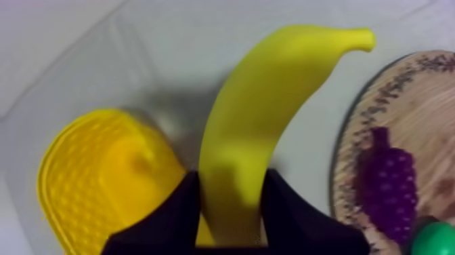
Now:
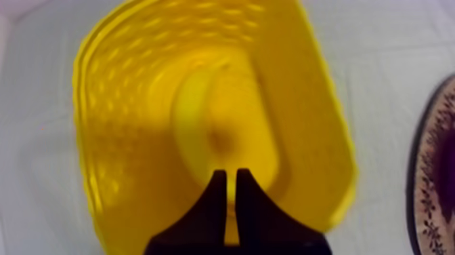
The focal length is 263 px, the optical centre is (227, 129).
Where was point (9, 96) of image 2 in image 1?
[15, 191]
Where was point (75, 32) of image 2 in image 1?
[38, 134]
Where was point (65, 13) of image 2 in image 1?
[25, 117]
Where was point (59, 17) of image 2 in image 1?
[23, 121]
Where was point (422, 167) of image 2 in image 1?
[342, 203]
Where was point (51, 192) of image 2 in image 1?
out of view
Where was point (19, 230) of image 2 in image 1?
out of view
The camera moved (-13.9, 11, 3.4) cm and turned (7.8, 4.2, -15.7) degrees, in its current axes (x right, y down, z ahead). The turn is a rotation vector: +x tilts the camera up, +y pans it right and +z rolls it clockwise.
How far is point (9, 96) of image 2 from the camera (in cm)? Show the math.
Match in image 1: (15, 191)
Lens distortion: too large to triangulate
Depth by eye ≈ 33.2 cm
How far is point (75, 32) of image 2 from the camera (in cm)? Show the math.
Match in image 1: (38, 134)
Lens distortion: too large to triangulate
Depth by eye ≈ 32.9 cm
